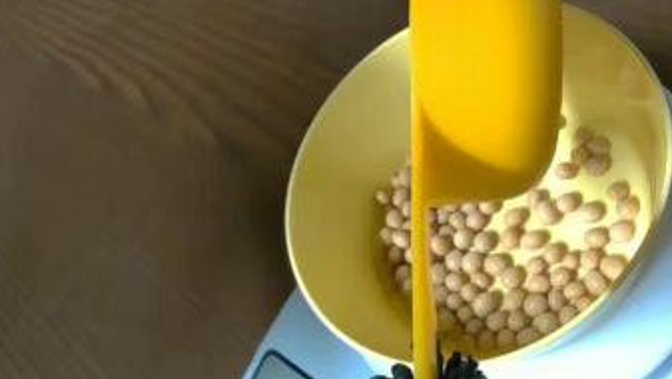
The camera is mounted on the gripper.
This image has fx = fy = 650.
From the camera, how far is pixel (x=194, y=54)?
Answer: about 432 mm
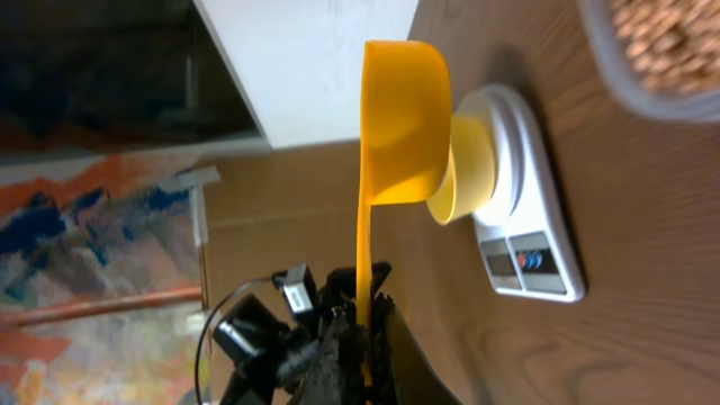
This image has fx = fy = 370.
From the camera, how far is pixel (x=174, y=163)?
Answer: about 1178 mm
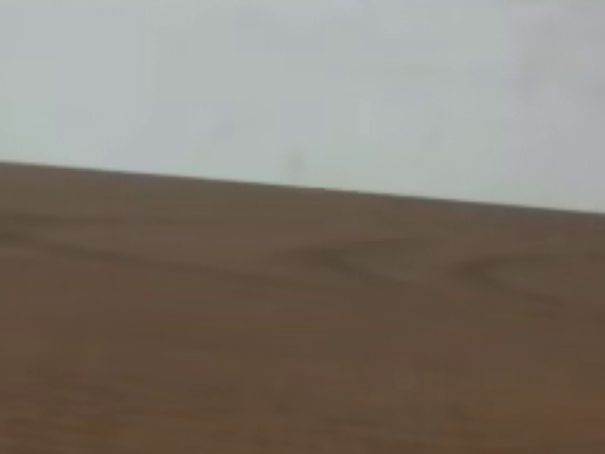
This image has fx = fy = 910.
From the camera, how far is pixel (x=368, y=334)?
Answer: about 445 mm
